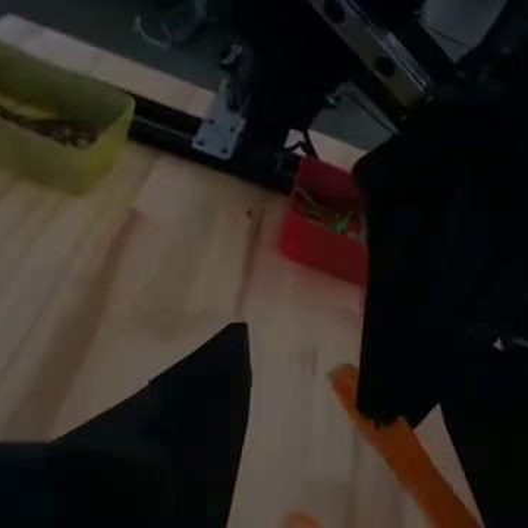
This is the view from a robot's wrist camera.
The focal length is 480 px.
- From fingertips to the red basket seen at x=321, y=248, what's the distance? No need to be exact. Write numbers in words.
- forty-three centimetres
